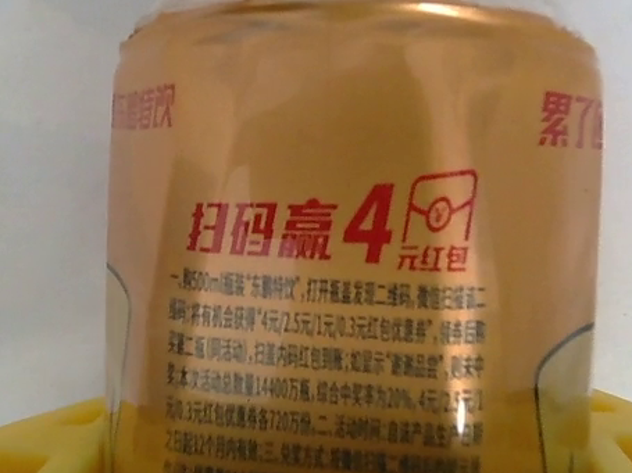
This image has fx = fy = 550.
Q1. I need to know which of point x=175, y=81 and point x=75, y=375 is farther from the camera. Answer in JSON.
A1. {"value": "point x=75, y=375"}

Q2. For this image, determine the depth of point x=11, y=233. Answer in inches. Answer in JSON.
A2. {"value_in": 4.9}

Q3. between point x=49, y=82 and point x=286, y=111 which is further from camera
Answer in JSON.
A3. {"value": "point x=49, y=82"}

